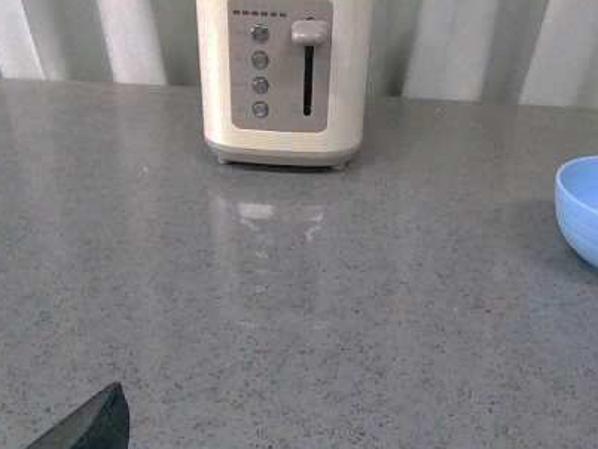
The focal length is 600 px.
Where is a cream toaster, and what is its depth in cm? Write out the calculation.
Location: (283, 3)
Endpoints: (200, 46), (368, 54)
Size in the image = sqrt((368 - 200)^2 + (54 - 46)^2) = 168 px
True size: about 14.1 cm
Distance from the camera = focal length * true size / size in the image = 600 * 14.1 / 168 = 50.4 cm
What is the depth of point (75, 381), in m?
0.311
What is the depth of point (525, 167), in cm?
59.5
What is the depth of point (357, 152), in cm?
61.0
